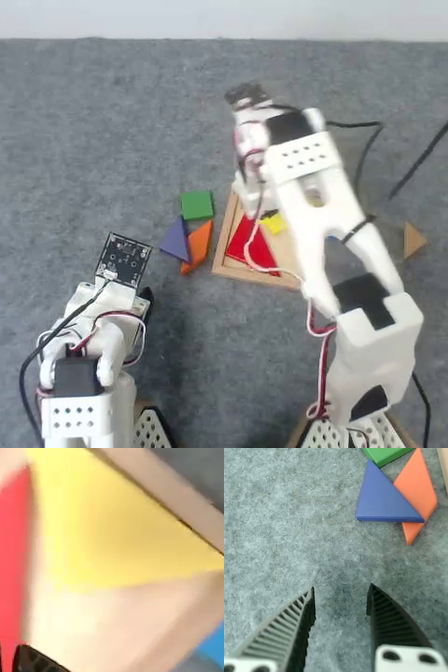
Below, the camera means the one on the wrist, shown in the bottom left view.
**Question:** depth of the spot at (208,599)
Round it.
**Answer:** 20 centimetres.

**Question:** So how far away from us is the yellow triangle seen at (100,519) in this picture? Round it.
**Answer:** 17 centimetres.

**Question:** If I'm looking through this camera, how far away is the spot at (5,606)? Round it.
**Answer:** 18 centimetres.

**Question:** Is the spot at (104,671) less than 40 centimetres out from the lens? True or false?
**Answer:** True.

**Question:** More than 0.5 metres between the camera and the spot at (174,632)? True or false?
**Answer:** False.

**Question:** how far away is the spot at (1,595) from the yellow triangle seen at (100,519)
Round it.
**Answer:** 5 centimetres.

